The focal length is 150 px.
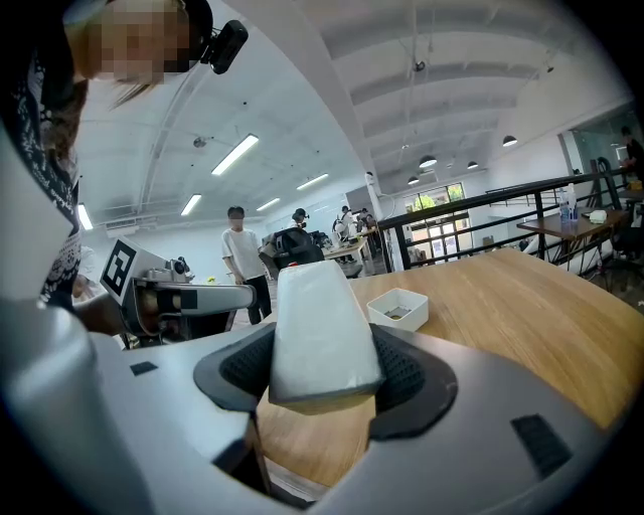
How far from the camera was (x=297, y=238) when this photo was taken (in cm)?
104.0

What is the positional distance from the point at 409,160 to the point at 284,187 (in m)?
4.99

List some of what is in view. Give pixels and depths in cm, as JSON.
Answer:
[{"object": "white square holder", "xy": [397, 308], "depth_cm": 43.6}]

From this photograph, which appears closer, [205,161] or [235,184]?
[205,161]

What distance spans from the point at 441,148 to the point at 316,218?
529.9cm

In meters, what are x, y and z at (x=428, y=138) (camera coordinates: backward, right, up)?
(-3.472, 3.264, 3.595)

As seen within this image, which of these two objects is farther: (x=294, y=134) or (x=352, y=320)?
(x=294, y=134)

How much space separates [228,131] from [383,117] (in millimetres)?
3453

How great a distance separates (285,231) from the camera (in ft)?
3.38

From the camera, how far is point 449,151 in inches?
150.17

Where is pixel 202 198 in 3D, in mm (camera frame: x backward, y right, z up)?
(-4325, -4148, 1937)

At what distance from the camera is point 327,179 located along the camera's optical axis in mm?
5328

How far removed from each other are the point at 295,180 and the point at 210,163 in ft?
10.21

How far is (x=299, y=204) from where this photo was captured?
591.8 cm

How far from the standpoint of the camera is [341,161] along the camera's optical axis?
4.82m

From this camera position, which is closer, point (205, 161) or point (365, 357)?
point (365, 357)

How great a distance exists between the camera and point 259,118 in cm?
227.2

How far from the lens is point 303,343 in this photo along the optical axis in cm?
7.2
